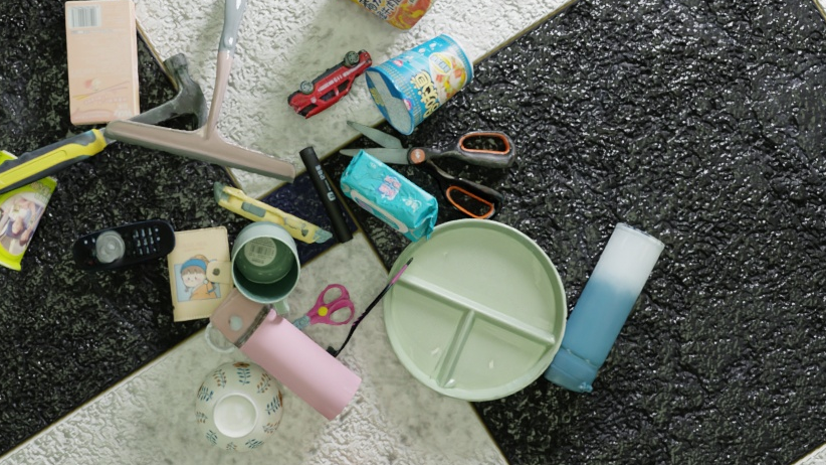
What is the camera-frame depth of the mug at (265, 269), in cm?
113.9
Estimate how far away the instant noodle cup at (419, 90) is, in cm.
115.1
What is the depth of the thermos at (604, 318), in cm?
116.3
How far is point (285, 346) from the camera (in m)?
1.12
